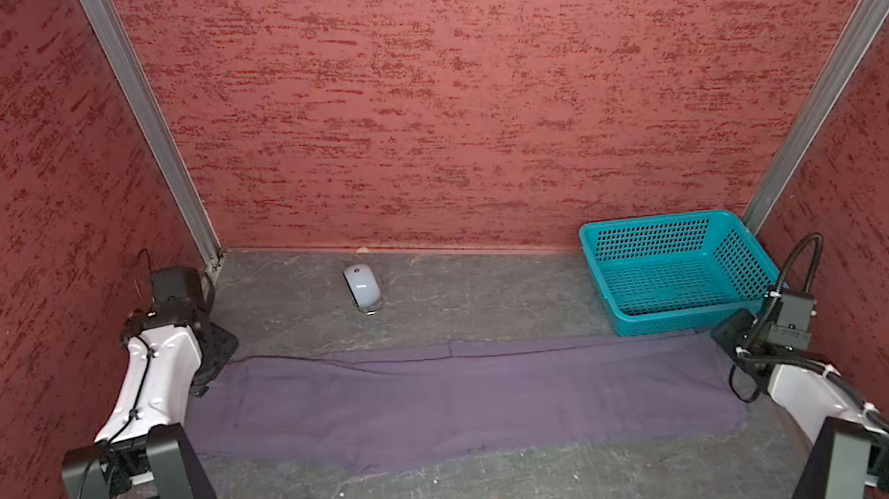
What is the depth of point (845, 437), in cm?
47.9
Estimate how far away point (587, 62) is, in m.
0.923
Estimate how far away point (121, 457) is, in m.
0.473
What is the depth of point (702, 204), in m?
1.173
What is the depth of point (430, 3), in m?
0.845
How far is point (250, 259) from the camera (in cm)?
123.2
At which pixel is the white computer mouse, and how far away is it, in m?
(359, 277), 1.080 m
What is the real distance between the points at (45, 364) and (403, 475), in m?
0.549
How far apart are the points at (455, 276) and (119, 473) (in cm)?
81.4
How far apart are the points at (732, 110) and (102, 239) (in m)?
1.120
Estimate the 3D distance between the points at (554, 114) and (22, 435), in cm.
95.8
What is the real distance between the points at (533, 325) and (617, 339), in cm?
16.7
